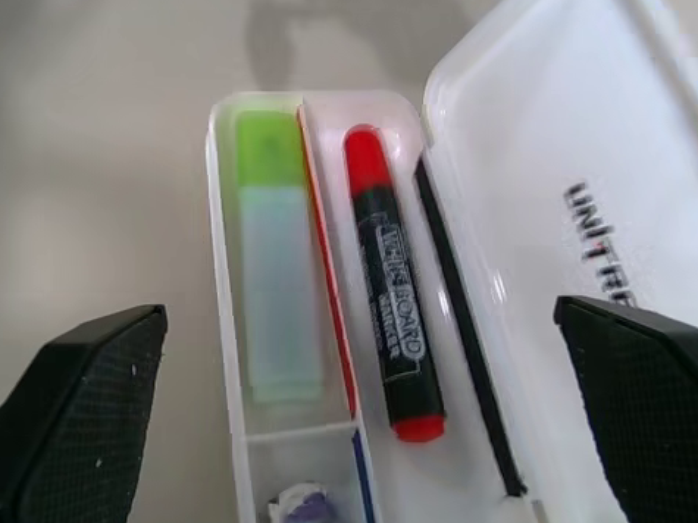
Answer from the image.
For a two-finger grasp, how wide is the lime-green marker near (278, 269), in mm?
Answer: 26 mm
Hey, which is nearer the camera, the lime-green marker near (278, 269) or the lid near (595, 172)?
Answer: The lid
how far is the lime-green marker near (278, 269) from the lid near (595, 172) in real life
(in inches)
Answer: 4.4 in
